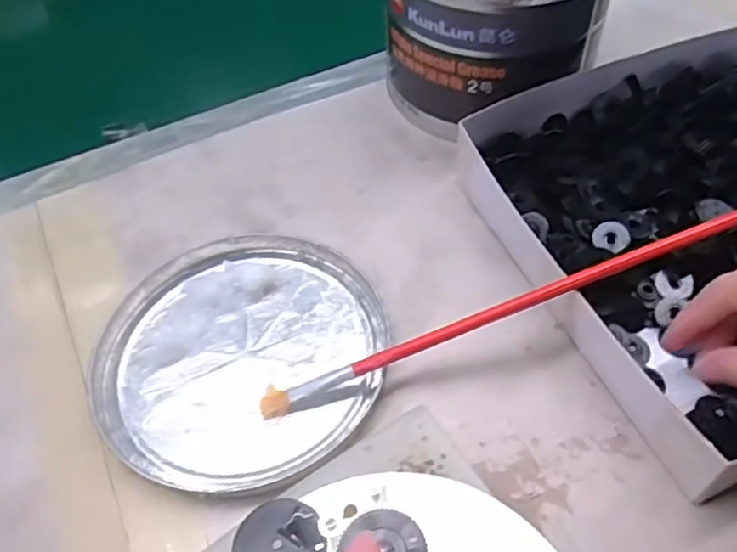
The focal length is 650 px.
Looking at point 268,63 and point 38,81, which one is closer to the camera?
point 38,81

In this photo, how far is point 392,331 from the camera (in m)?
0.301

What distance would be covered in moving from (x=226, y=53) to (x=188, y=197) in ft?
2.265

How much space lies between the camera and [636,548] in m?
0.237

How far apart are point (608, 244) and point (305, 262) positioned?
150mm

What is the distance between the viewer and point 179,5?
0.913m

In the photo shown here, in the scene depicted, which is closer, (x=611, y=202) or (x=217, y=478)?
(x=217, y=478)

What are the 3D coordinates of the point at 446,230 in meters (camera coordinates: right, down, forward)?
(0.041, -0.024, 0.337)

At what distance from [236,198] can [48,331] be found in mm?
113

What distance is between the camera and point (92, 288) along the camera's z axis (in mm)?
330

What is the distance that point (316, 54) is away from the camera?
103.4 cm

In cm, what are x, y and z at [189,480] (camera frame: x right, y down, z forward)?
(-7.2, 8.2, 26.6)

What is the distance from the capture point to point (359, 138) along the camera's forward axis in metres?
0.384

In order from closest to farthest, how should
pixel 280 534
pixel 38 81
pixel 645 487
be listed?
pixel 280 534 → pixel 645 487 → pixel 38 81

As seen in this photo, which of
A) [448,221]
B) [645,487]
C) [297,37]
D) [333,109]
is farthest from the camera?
[297,37]

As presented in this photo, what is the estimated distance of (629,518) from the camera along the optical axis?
243mm

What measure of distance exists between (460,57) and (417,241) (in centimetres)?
9.9

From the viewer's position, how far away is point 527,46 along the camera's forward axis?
13.08 inches

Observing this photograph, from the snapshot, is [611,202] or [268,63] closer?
[611,202]

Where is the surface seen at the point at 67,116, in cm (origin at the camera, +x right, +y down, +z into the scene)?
(-40.5, -21.5, 89.9)

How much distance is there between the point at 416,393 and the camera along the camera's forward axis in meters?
0.282

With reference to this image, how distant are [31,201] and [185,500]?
204 millimetres

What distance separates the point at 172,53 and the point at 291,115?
2.059 feet
